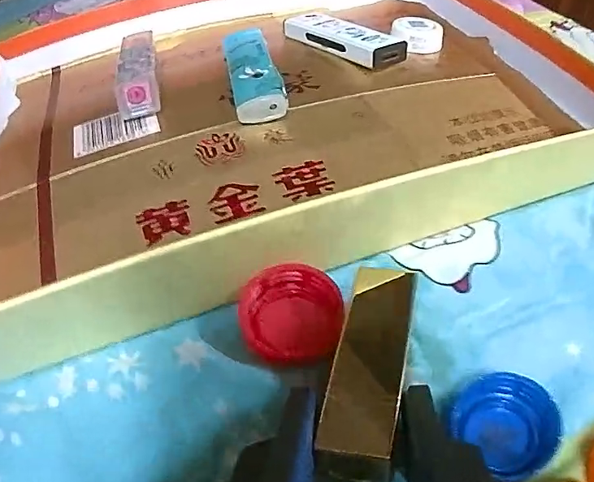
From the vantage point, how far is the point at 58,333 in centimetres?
13.2

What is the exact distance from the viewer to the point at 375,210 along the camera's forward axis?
0.148 meters

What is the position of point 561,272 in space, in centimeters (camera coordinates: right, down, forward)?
(9.3, 1.0, 15.8)

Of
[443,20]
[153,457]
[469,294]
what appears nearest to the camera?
[153,457]

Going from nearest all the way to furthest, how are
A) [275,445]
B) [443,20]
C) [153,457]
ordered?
[275,445] < [153,457] < [443,20]

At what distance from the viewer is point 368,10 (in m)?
0.317

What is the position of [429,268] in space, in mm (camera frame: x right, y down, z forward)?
(44, 9, 161)

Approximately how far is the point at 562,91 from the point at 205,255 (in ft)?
0.690

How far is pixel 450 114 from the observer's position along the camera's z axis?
22.2 centimetres

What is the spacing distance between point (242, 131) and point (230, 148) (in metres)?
0.012

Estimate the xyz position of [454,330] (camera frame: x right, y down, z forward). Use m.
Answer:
(0.048, 0.027, 0.145)

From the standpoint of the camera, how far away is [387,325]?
12.8 cm

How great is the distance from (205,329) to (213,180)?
0.068 m

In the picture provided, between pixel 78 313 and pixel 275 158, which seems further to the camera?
pixel 275 158

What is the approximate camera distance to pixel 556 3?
2.049 ft

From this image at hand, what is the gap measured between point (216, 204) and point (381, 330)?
3.43 inches

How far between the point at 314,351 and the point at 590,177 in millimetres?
141

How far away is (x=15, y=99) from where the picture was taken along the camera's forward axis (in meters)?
0.266

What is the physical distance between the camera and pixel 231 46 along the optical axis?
0.815 ft

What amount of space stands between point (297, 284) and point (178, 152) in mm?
93

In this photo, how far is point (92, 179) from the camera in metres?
0.196

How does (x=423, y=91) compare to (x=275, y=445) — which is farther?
(x=423, y=91)

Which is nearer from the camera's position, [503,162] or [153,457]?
[153,457]
